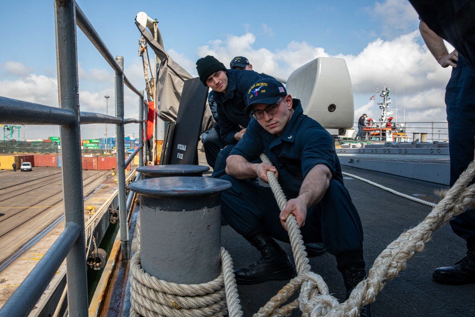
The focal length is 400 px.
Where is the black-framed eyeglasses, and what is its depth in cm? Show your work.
Pixel: (268, 110)
Edges: (254, 118), (286, 96)
Size in the image = √((286 − 254)² + (118 − 96)²) = 39 px
Real size ≈ 16.9 cm
Distance from the camera = focal length × real size ÷ size in the image = 400 × 16.9 ÷ 39 = 173.3 cm
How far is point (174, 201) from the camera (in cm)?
119.7
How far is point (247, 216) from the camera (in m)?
1.664
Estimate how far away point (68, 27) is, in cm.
105.3
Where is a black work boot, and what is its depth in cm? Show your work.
Pixel: (266, 263)
Edges: (236, 281), (285, 252)
Size in the image = √((285 − 236)² + (281 − 252)²) = 57 px
Real size ≈ 23.5 cm
Distance from the camera = focal length × real size ÷ size in the image = 400 × 23.5 ÷ 57 = 164.9 cm
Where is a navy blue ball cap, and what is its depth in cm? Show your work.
Pixel: (264, 93)
Edges: (244, 110), (282, 83)
Size in the image = √((282 − 244)² + (110 − 83)²) = 47 px
Real size ≈ 20.0 cm
Distance from the camera = focal length × real size ÷ size in the image = 400 × 20.0 ÷ 47 = 170.2 cm
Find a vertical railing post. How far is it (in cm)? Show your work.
Pixel: (121, 160)
Edges: (118, 56), (124, 260)
Size in the image = √((124 − 118)² + (260 − 56)²) = 204 px
Real size ≈ 101.5 cm
Distance from the camera = focal length × real size ÷ size in the image = 400 × 101.5 ÷ 204 = 199.0 cm
